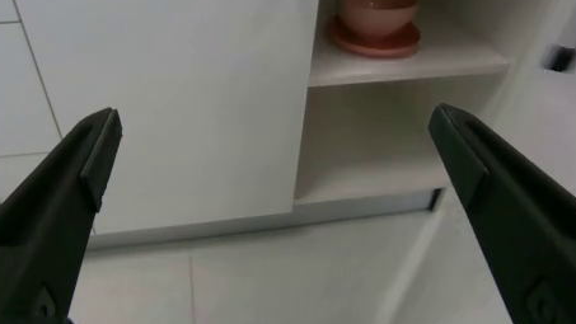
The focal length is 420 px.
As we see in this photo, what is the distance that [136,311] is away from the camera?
0.752m

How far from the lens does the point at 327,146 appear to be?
0.946 meters

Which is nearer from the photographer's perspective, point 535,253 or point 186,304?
point 535,253

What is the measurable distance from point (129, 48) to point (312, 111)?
54.7 cm

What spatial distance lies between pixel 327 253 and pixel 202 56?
1.660ft

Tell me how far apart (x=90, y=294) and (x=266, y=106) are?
0.493 meters

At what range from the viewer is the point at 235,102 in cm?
63.2

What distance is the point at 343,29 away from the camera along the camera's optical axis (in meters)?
0.752

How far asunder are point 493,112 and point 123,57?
650 millimetres

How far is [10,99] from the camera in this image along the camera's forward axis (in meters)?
0.544

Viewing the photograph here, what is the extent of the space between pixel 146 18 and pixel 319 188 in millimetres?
489

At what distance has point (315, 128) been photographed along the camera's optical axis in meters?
0.979

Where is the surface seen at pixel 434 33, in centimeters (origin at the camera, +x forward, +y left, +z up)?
(81.7, -27.9, 24.7)

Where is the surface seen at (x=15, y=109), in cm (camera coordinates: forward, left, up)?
(55.5, 38.9, 7.4)

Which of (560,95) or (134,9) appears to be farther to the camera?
(560,95)

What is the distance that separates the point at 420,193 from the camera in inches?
38.70

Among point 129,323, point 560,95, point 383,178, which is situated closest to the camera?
point 129,323

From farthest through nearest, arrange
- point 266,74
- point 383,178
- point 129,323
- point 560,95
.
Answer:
point 560,95, point 383,178, point 129,323, point 266,74

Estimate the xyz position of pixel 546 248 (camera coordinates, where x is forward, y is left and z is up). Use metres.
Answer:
(0.088, -0.051, -0.017)

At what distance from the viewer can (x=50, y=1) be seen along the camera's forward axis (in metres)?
0.477

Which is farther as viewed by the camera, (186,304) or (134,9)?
(186,304)

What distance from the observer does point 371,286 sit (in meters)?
0.850

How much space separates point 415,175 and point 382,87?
0.934ft
